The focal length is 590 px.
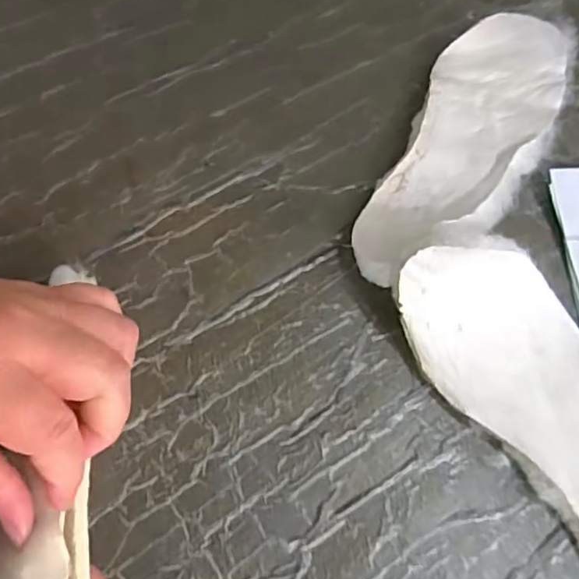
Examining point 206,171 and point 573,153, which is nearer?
point 206,171

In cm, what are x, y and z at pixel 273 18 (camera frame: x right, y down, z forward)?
(-1.3, -22.2, 46.0)

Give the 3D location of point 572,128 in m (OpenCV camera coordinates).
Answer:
(0.213, -0.124, 0.459)

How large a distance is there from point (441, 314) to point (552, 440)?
0.298 ft

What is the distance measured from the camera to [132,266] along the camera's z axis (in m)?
0.367

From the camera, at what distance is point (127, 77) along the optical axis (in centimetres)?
42.1

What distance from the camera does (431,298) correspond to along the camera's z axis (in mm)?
360

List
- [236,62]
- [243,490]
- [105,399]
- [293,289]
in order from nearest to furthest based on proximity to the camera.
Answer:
1. [105,399]
2. [243,490]
3. [293,289]
4. [236,62]

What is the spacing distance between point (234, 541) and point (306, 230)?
19.2 centimetres

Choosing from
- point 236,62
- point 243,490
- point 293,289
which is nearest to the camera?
point 243,490

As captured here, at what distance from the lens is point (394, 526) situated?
337mm

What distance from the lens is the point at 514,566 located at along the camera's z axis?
1.117 feet

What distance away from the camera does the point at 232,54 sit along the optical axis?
0.443 meters

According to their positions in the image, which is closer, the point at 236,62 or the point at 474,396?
the point at 474,396

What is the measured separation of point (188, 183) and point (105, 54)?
131mm

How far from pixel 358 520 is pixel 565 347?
16.1 centimetres

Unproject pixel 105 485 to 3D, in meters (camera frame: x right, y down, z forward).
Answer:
(-0.100, 0.104, 0.318)

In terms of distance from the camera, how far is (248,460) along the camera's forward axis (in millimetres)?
337

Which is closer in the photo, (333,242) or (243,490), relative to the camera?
(243,490)

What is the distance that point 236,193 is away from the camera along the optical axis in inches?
15.71

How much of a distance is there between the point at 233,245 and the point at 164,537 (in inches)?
6.89

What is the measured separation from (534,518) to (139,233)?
28.4cm

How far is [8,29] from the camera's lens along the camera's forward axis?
1.367ft
